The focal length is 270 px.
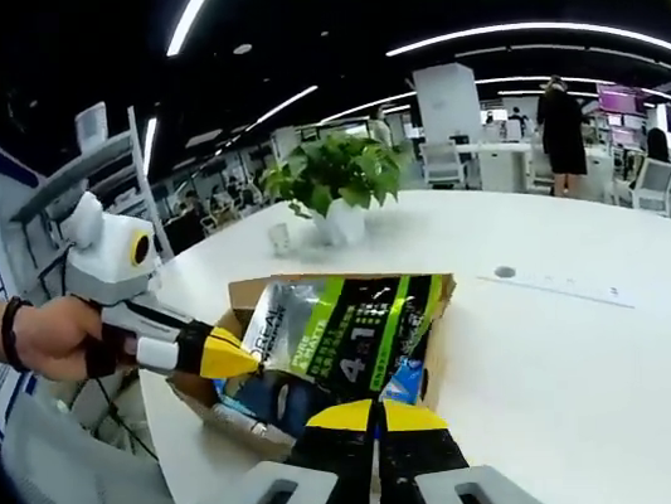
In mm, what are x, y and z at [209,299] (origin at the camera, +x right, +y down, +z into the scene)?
(-349, 121, 668)

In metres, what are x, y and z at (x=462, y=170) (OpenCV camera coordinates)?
(1.471, -1.000, 2.809)

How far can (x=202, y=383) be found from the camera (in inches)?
11.49

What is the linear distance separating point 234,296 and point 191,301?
415mm

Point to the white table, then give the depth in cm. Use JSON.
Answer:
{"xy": [588, 368], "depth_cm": 17.6}

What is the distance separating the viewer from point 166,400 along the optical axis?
1.110 feet

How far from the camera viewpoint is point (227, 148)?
5.627 m

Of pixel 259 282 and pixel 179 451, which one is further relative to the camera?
pixel 259 282

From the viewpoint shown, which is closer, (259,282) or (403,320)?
(403,320)

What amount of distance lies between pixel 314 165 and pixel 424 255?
0.325 m

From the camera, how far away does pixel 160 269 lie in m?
1.282

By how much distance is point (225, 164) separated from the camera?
5705mm

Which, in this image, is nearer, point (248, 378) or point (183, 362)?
point (183, 362)

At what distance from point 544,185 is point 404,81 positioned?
13.965ft

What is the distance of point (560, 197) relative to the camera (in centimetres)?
187.6

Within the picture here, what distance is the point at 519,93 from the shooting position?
13.606 feet

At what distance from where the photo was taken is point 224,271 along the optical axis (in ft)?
2.763

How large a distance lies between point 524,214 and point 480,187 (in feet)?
8.679
